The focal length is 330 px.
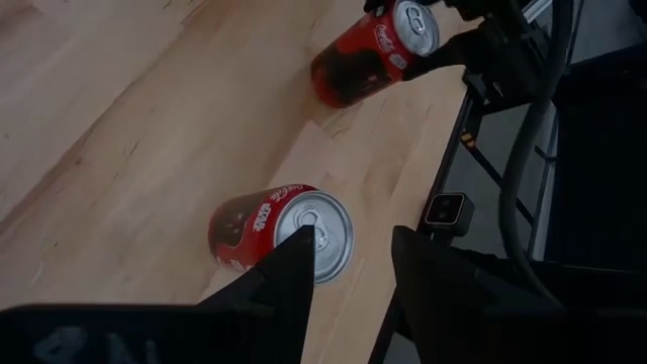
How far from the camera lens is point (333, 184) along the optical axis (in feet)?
1.16

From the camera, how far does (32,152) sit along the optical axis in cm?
21.8

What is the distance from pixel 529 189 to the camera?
2236mm

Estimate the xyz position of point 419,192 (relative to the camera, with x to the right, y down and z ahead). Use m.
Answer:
(0.121, 0.010, 0.426)

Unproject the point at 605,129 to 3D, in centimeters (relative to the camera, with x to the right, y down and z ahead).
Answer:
(199.0, -39.3, 230.5)

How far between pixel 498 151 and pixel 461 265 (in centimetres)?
235.7

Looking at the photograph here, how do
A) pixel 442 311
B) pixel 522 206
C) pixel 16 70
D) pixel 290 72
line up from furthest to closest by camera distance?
pixel 522 206 → pixel 290 72 → pixel 16 70 → pixel 442 311

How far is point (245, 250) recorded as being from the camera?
195 millimetres

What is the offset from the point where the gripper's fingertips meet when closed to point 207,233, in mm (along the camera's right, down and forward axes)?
(-109, 21, 165)

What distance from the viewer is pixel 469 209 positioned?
394 mm

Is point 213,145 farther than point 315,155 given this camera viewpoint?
No

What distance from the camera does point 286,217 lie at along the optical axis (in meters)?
0.18

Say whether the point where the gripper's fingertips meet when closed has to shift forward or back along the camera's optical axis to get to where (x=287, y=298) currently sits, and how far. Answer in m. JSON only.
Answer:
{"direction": "back", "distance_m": 0.047}

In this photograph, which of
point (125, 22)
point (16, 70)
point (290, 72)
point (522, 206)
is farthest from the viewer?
point (522, 206)

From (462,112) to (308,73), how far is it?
0.27 metres

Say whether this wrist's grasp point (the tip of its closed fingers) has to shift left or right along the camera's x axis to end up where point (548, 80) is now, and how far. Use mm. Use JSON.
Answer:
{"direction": "right", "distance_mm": 126}

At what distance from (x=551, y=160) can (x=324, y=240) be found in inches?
112.53

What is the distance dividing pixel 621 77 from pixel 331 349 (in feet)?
10.04

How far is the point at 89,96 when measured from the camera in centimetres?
23.9

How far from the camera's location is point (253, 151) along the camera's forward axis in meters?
0.31

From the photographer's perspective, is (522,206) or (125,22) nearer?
(125,22)

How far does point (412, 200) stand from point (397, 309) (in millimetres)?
134

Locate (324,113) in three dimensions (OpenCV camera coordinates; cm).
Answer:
(-0.2, -7.7, 35.6)

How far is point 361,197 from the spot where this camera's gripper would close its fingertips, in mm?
264

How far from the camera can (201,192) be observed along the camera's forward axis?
0.28m

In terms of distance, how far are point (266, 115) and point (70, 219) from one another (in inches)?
6.97

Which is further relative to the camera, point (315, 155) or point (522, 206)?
point (522, 206)
